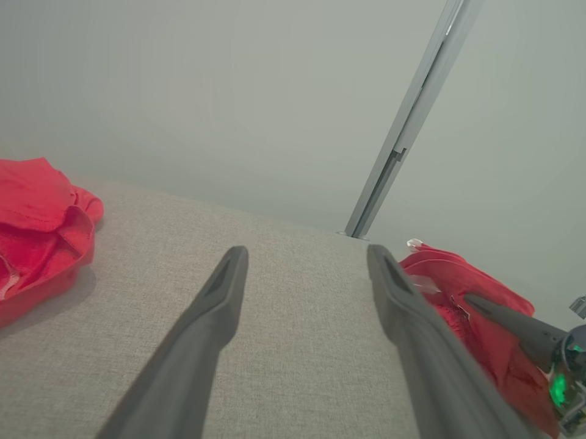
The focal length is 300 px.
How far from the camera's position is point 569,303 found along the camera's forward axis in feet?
3.184

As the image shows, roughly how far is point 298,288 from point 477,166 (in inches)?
25.83

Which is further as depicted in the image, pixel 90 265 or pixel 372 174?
pixel 372 174

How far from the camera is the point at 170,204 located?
39.8 cm

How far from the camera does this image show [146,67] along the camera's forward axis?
1.856ft

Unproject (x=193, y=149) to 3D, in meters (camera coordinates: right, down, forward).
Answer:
(-0.209, -0.148, 0.647)

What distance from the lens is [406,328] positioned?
0.069 m

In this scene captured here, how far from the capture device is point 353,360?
0.253 meters

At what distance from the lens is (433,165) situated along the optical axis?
2.375 ft

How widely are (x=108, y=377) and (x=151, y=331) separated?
0.127ft

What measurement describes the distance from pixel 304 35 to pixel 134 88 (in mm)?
342

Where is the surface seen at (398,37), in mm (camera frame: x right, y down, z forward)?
(215, -370, 584)

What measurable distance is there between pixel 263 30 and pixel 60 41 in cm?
35.9

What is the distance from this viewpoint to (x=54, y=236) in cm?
23.0

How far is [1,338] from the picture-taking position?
188mm

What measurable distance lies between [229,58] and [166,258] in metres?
0.446

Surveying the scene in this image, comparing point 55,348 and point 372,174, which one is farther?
point 372,174

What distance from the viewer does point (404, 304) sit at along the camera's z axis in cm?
7.3

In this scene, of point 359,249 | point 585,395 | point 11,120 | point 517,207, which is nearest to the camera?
point 585,395

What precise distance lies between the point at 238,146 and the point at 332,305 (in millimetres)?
456

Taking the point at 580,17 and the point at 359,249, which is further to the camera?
the point at 580,17

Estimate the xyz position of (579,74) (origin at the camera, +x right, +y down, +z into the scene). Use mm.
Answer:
(681, -347, 638)

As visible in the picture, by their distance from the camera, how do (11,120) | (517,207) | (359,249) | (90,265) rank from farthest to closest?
(517,207), (11,120), (359,249), (90,265)
